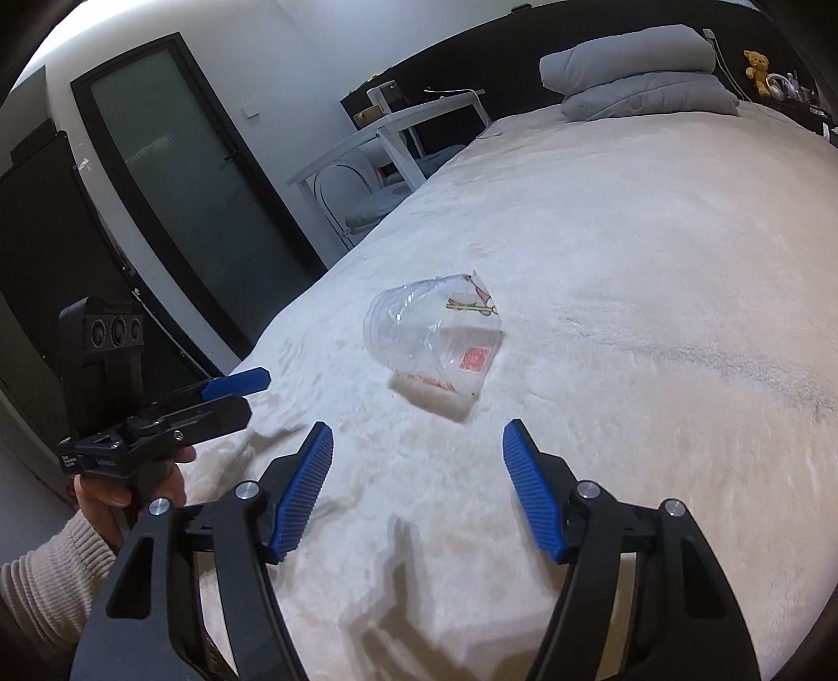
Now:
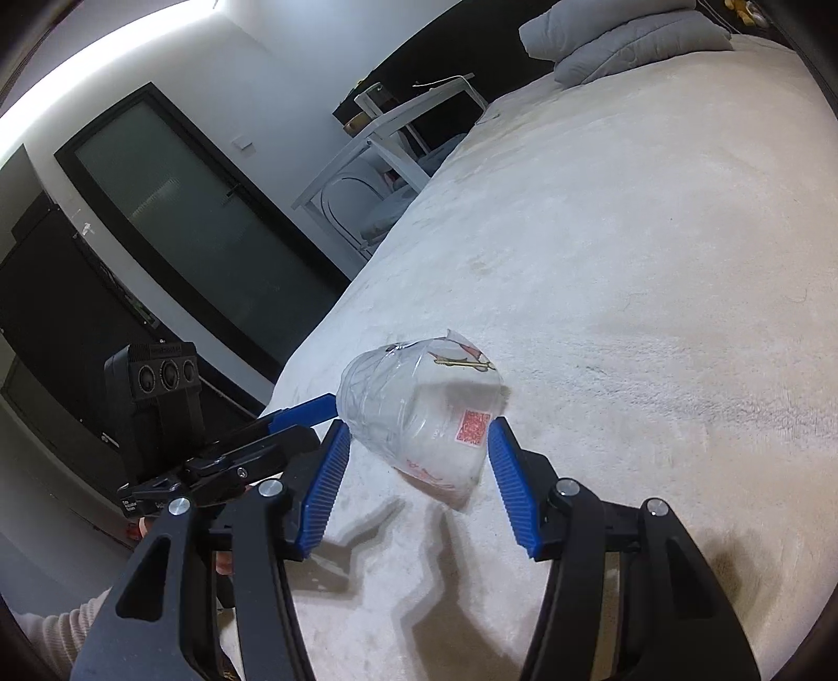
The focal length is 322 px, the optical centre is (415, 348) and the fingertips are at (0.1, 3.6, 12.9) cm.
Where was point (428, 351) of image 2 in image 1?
[446, 294]
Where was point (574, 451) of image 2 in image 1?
[557, 375]
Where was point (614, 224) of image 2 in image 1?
[594, 233]
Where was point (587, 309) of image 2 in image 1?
[569, 284]
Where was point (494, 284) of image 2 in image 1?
[491, 263]
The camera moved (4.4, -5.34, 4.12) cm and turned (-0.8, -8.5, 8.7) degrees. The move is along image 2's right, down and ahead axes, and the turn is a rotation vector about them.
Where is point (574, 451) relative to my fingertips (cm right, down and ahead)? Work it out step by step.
Same point in image 1: (557, 375)
Lens distortion: too large to triangulate
Estimated depth ≈ 13.9 cm
Right of the camera ≈ 7.9 cm
Down from the camera ≈ 5.1 cm
Offset = (right, down, depth) − fingertips = (7.9, 5.1, 13.9) − (0.1, 3.6, 12.9) = (7.8, 1.5, 1.0) cm
Between the fingers? no
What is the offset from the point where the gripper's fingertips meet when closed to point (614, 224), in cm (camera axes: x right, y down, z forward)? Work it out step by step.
Same point in image 1: (594, 233)
Lens distortion: too large to triangulate
Estimated depth ≈ 20.9 cm
Right of the camera ≈ 16.0 cm
Down from the camera ≈ -9.9 cm
Offset = (right, down, depth) − fingertips = (16.0, -9.9, 20.9) − (0.1, 3.6, 12.9) = (15.9, -13.5, 8.0) cm
Between the fingers? no
